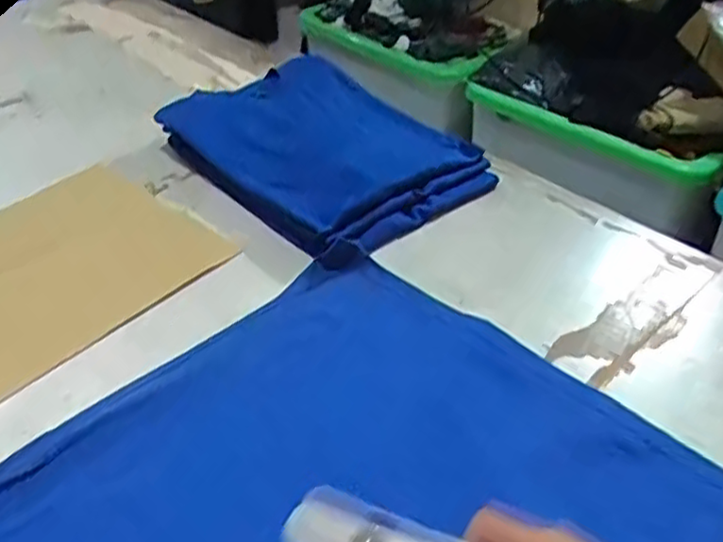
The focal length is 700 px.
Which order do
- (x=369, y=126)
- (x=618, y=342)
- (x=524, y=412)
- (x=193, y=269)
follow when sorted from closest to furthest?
1. (x=524, y=412)
2. (x=618, y=342)
3. (x=193, y=269)
4. (x=369, y=126)

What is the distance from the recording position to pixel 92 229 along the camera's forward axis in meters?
0.75

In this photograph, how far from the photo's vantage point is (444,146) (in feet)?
3.00

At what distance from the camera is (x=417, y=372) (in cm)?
63.9

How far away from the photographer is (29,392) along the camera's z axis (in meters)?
0.63

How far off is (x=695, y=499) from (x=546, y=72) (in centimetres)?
178.7

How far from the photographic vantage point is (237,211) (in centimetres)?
84.7

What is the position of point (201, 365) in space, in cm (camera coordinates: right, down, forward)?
(-14.4, 8.5, 62.9)

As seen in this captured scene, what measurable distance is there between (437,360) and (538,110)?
157.6cm

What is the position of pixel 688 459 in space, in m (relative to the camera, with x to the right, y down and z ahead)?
(0.254, 0.146, 0.544)

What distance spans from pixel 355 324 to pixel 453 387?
119 millimetres

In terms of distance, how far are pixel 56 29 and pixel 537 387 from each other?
45.20 inches

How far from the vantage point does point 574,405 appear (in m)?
0.59

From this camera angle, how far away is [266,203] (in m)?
0.81

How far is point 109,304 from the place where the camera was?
0.77 m

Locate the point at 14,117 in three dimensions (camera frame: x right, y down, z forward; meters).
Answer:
(-0.496, -0.219, 1.001)

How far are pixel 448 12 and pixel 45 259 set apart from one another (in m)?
1.94

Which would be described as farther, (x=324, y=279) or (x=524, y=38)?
(x=524, y=38)

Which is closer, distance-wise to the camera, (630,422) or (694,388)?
(630,422)

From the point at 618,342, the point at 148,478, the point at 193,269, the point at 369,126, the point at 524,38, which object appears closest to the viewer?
the point at 148,478

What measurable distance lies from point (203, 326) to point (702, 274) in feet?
1.69

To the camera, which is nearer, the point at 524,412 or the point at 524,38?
the point at 524,412

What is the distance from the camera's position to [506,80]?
6.926ft
